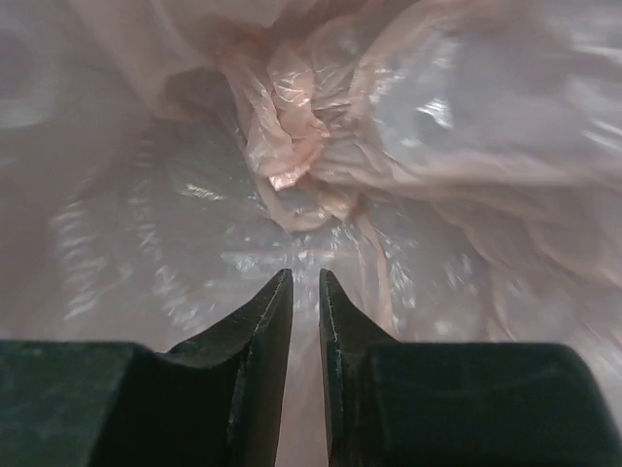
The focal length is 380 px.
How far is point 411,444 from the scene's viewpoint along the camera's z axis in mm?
29

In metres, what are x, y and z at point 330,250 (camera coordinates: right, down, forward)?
(0.006, 0.009, 0.190)

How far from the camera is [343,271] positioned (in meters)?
0.19

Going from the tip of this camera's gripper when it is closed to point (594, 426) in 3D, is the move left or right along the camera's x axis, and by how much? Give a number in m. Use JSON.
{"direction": "right", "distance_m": 0.027}

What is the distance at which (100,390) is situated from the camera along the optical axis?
3.2 cm

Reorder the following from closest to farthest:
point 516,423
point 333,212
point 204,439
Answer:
point 516,423, point 204,439, point 333,212

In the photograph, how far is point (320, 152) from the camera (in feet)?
0.57

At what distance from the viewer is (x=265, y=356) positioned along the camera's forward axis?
0.08 m

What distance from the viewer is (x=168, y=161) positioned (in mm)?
200

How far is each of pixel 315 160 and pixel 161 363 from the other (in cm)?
14.4

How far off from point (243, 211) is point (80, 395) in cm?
16.7

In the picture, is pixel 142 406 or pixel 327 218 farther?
pixel 327 218

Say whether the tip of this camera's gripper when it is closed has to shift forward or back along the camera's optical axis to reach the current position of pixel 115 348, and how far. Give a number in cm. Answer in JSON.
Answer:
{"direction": "back", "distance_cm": 11.5}

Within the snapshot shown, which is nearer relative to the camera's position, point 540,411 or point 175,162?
point 540,411

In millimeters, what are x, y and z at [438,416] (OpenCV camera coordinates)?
(10, 15, 30)

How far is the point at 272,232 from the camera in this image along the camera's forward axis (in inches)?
7.61

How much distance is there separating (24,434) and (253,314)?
0.07 meters

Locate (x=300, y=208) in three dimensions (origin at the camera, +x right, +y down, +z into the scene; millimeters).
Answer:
(-9, -11, 190)

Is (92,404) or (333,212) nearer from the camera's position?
(92,404)

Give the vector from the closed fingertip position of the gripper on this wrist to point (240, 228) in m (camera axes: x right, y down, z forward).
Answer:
(-0.034, -0.020, 0.045)

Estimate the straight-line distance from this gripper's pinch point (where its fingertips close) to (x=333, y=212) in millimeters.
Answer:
51

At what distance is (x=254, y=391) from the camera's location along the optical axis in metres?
0.07

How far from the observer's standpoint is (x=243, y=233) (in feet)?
0.64

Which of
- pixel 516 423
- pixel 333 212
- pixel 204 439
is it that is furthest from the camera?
pixel 333 212

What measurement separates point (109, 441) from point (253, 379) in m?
0.04

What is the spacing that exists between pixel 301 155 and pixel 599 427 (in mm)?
155
